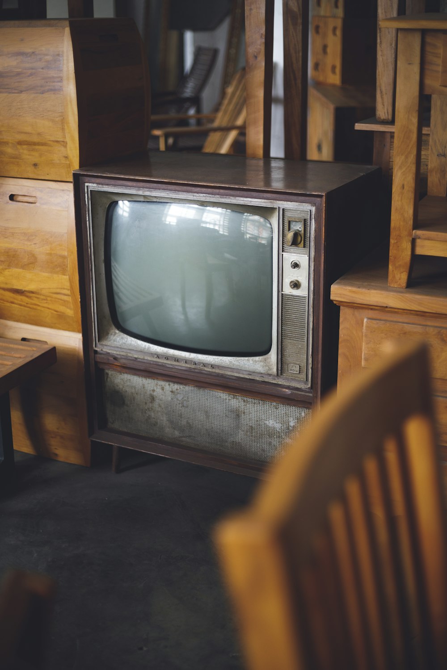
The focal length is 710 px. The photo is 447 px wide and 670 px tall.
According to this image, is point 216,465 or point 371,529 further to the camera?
point 216,465

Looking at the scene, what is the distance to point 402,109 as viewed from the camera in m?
1.52

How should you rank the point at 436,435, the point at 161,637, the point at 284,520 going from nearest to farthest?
1. the point at 284,520
2. the point at 436,435
3. the point at 161,637

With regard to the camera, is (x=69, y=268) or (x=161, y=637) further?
(x=69, y=268)

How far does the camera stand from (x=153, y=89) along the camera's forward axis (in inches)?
302

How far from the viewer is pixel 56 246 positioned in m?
2.11

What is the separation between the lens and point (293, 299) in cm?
177

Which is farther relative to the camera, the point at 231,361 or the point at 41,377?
the point at 41,377

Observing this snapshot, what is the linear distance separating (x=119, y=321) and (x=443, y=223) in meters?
0.95

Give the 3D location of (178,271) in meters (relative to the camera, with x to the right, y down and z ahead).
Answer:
(-0.12, -0.17, 1.88)

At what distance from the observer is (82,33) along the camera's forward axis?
1.95 metres

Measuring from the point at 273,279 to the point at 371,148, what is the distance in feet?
7.25

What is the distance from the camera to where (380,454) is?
66 cm

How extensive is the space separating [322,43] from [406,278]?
2502 millimetres

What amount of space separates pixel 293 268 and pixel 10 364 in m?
0.88

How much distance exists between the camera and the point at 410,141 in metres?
1.54

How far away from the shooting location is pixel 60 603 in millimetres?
1733

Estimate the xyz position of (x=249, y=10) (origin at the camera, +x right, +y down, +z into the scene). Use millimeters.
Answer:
(75, -944, 2059)

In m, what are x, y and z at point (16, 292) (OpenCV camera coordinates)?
(-0.66, -0.14, 2.25)

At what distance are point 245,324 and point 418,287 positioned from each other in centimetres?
46

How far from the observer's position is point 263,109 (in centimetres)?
216

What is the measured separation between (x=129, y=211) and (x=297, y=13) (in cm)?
81

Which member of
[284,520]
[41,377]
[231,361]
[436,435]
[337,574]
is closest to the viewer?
[284,520]
